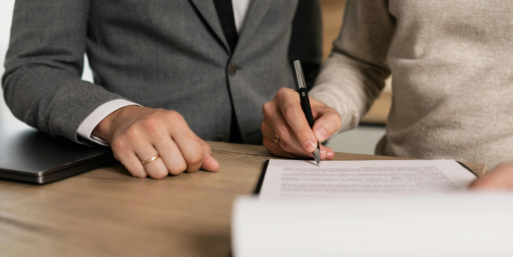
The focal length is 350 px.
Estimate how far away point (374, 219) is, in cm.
22.2
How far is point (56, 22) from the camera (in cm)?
56.7
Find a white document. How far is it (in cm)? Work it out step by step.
Location: (362, 178)
Opposite edges: (263, 181), (476, 176)
Apparent size = √((476 − 263)² + (181 − 176)²) = 213 px
Actual size ≈ 20.7 cm
Distance = focal length × actual size ÷ apparent size = 350 × 20.7 ÷ 213 = 34.0 cm
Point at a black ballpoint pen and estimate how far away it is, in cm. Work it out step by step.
Location: (305, 102)
Opposite edges: (296, 60), (319, 166)
Apparent size = √((319 − 296)² + (166 − 60)²) = 108 px
Actual size ≈ 13.8 cm
Distance = focal length × actual size ÷ apparent size = 350 × 13.8 ÷ 108 = 44.7 cm
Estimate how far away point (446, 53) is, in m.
0.505
